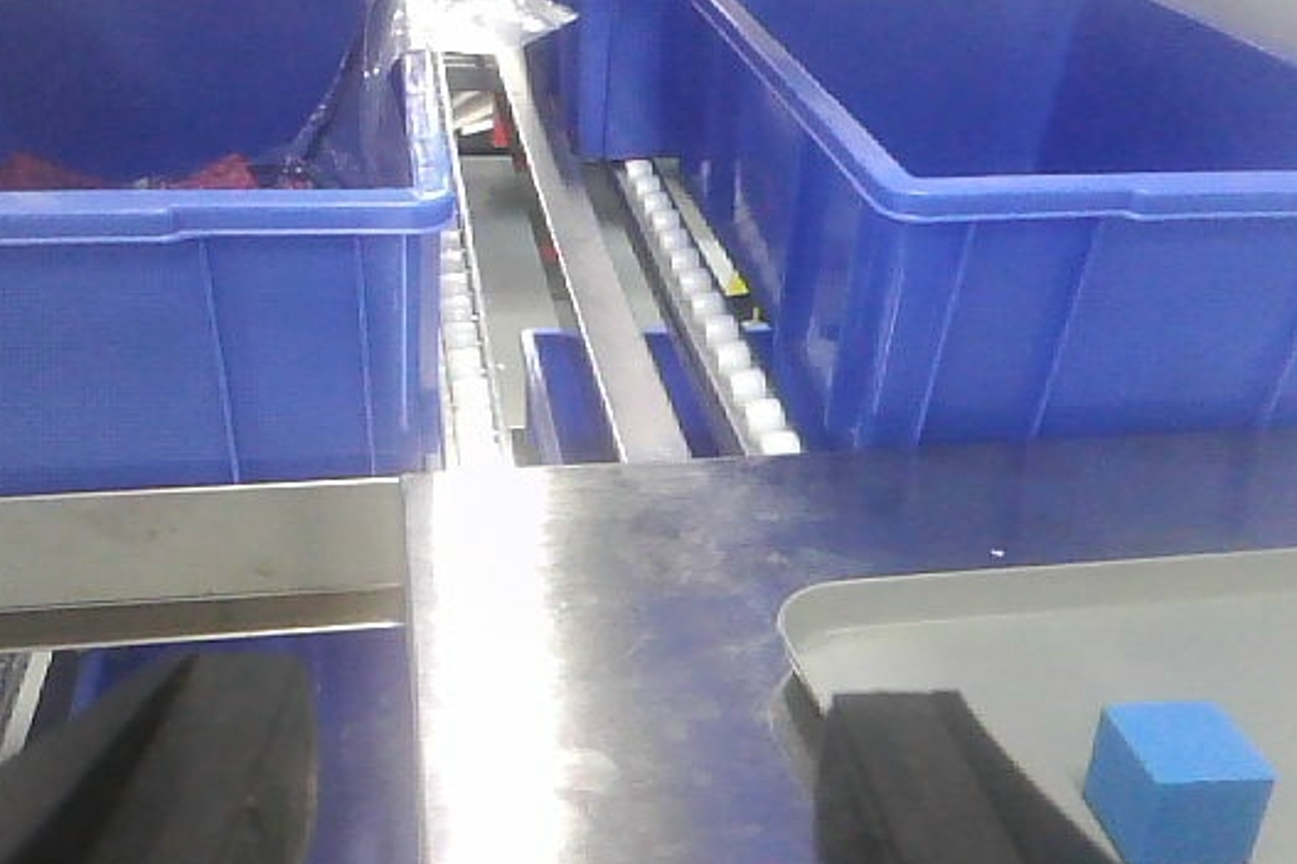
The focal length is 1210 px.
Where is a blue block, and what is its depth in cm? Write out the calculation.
Pixel: (1182, 786)
Edge pixels: (1084, 788), (1271, 788)
Apparent size = 1271 − 1084 = 187 px
Actual size ≈ 5.3 cm
Distance from the camera = focal length × actual size / apparent size = 1210 × 5.3 / 187 = 34.3 cm
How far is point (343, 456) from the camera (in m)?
0.599
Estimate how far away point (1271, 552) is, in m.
0.505
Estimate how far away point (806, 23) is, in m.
0.957
